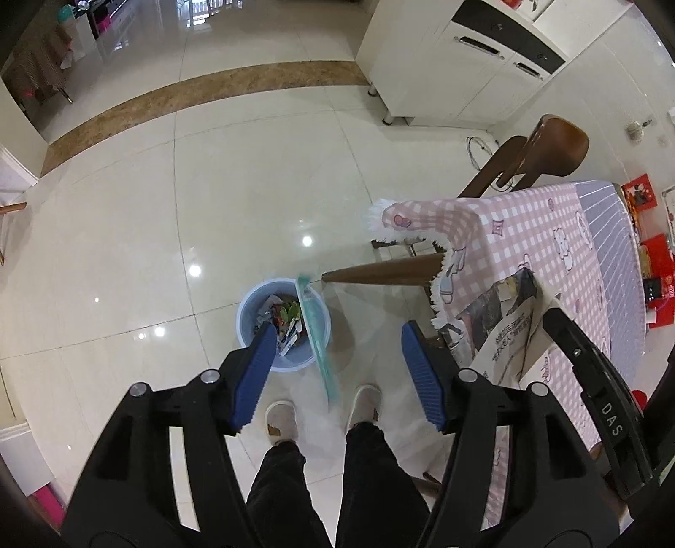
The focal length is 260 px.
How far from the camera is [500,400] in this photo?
0.221 feet

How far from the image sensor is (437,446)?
89.1 centimetres

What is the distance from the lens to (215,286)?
84.7 centimetres

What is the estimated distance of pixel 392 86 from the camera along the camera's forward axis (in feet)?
3.388

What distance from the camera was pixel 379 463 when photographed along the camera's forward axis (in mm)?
481

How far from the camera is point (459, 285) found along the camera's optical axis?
12.44 inches

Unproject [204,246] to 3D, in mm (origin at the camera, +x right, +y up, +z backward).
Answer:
(-497, 51, -866)

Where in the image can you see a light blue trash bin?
(249, 310)

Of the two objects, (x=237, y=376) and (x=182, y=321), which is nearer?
(x=237, y=376)

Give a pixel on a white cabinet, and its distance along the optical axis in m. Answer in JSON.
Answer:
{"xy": [456, 68], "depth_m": 0.809}

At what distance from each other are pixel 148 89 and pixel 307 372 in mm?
1689

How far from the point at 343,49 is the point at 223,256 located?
1.521m

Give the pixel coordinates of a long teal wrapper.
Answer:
(317, 337)

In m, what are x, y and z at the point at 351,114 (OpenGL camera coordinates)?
(0.058, 0.733, -1.165)

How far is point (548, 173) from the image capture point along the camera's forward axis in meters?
0.406

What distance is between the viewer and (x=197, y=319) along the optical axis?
80.4 centimetres

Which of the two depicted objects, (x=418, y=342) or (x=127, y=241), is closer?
(x=418, y=342)

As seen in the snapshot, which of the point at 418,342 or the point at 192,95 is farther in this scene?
the point at 192,95

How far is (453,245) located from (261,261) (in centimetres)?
71.8

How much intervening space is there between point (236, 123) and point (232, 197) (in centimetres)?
39.4
